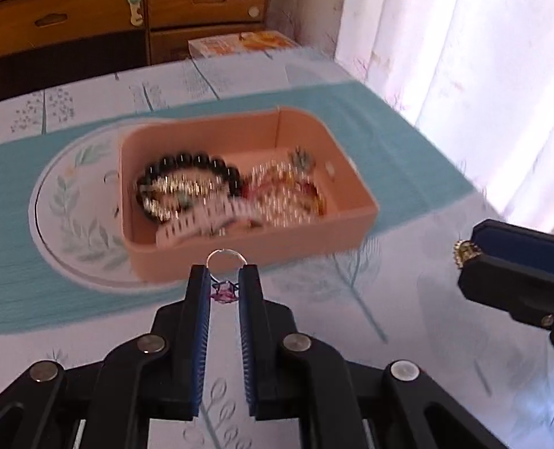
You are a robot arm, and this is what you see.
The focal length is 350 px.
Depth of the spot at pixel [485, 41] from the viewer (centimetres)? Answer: 37.8 centimetres
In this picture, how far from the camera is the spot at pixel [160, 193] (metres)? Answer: 0.277 metres
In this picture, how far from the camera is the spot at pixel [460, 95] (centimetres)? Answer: 45.2 centimetres
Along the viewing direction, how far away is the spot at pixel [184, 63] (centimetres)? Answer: 43.9 centimetres
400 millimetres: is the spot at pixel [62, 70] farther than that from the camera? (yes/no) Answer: yes
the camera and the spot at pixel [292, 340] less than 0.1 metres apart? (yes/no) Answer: yes
